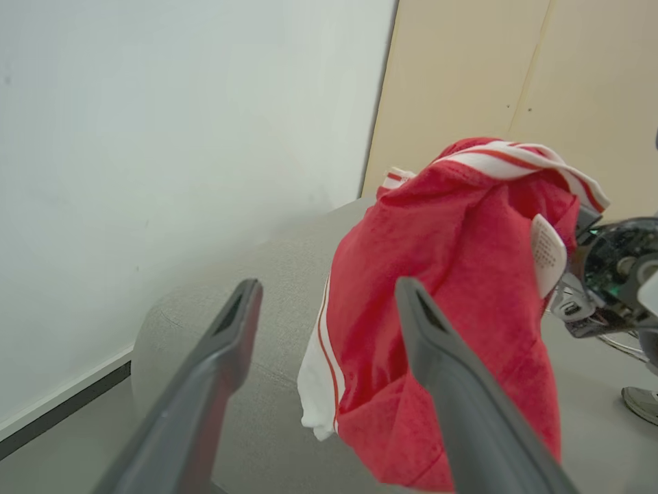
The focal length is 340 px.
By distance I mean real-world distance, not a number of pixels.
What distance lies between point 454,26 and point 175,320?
4.563 ft

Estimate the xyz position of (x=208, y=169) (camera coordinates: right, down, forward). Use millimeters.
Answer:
(-286, -183, 790)

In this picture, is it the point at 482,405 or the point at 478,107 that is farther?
the point at 478,107

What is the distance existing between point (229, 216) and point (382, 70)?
105.9 centimetres

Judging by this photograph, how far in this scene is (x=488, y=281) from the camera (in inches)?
6.56

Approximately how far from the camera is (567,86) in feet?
3.870

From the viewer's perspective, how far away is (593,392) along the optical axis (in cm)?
89.5

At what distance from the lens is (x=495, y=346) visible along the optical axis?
0.517 feet

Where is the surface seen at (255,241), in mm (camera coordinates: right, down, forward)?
(-232, -19, 1055)

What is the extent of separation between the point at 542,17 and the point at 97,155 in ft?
4.609

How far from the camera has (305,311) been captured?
18.46 inches

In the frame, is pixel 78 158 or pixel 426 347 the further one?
pixel 78 158

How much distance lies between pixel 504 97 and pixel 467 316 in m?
1.366

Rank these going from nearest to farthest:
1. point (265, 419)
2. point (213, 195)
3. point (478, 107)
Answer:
point (265, 419), point (213, 195), point (478, 107)

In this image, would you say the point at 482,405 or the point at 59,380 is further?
the point at 59,380

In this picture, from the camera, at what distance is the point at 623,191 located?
47.59 inches

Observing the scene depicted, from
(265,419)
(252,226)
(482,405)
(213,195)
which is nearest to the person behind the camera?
(482,405)

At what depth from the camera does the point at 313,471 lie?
0.361 meters

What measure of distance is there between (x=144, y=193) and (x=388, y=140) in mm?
1097

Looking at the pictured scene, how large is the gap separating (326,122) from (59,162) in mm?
891

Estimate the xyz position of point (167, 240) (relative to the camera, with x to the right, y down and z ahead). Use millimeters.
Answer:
(-363, -15, 741)

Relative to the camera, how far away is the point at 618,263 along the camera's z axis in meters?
0.166

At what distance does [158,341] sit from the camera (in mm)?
455
